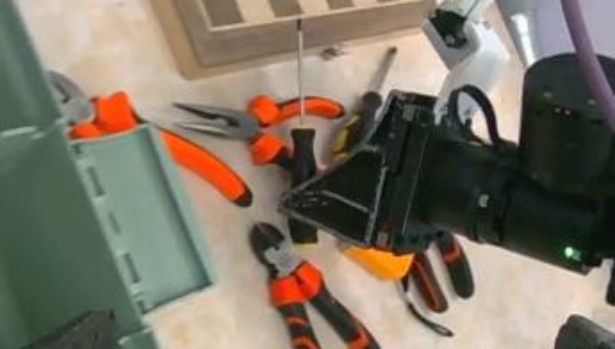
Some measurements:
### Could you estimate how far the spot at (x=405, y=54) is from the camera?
Its depth is about 71.1 cm.

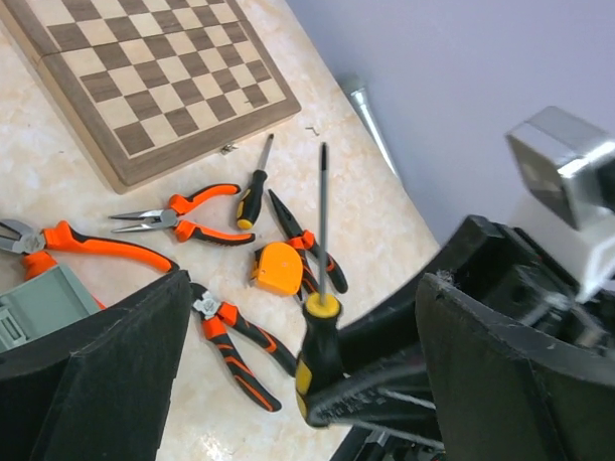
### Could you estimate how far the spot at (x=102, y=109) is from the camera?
Its depth is about 42.0 cm.

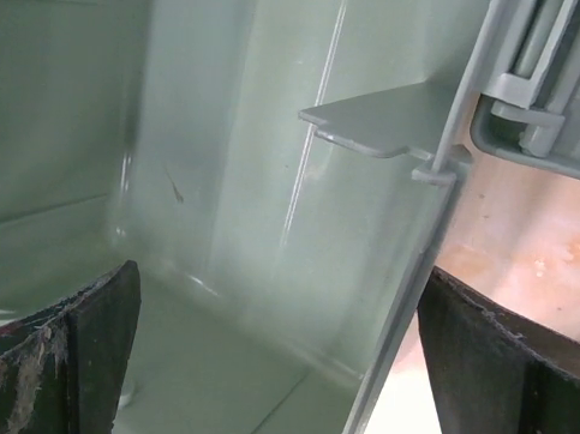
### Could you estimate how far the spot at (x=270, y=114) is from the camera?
Its depth is about 24.4 cm.

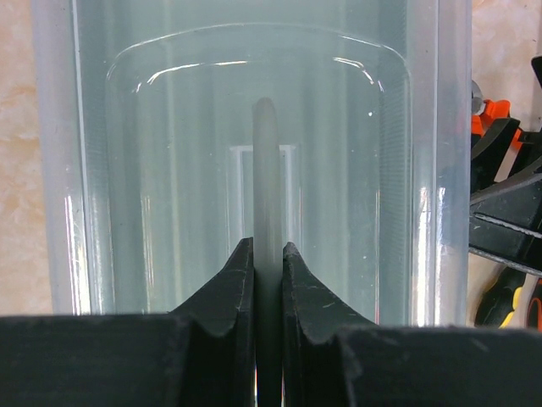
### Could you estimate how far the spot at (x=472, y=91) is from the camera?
Its depth is about 35.2 cm.

